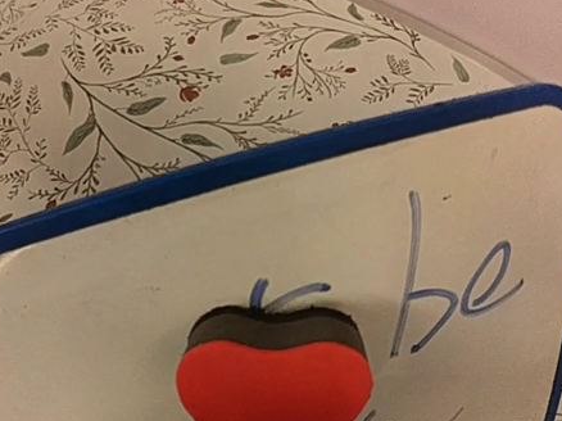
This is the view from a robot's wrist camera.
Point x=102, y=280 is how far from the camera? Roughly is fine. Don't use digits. Three inches
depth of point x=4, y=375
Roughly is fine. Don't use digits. Three inches
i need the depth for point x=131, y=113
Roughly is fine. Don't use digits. Twelve inches
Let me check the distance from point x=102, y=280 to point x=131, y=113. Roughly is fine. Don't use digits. Ten inches
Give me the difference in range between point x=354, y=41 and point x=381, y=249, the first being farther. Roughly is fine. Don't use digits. Ten inches
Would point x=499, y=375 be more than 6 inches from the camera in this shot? No
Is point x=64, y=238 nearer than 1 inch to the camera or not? No
